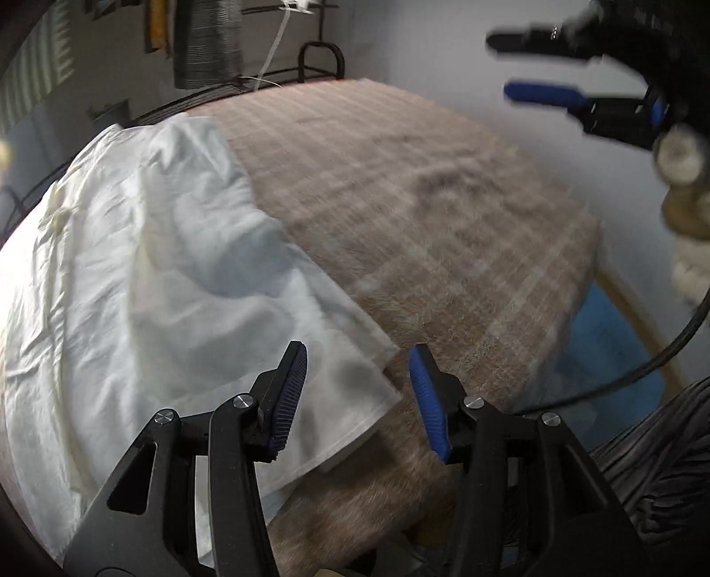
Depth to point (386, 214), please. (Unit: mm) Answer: About 226 mm.
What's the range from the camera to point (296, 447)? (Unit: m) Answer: About 0.111 m.
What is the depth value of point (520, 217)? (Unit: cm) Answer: About 25.5 cm.
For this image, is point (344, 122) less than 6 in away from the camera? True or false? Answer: False.
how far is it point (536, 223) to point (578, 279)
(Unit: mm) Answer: About 82 mm.
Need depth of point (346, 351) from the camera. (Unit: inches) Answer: About 5.3 in.
